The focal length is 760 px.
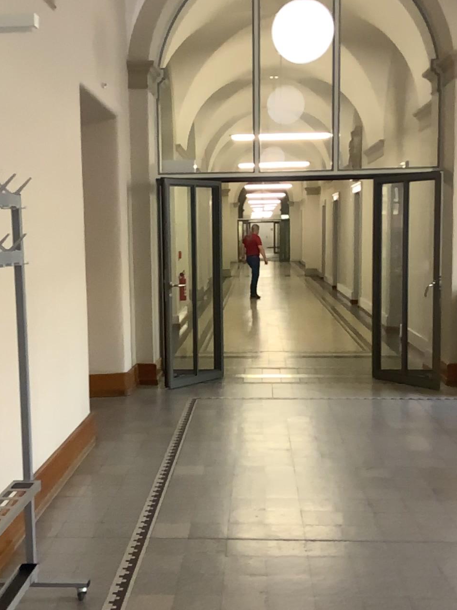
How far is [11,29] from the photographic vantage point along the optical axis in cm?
310

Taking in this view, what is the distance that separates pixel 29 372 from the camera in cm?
428

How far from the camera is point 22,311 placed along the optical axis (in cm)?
378

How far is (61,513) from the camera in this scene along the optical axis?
167 inches

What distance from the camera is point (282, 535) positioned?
3.95 meters

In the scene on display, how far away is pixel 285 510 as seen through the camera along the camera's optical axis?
429 cm

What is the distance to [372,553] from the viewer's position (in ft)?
12.2

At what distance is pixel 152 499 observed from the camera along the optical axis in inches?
176

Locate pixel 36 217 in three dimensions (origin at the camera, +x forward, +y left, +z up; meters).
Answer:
(4.44, 1.13, 0.51)

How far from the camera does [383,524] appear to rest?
4.06m
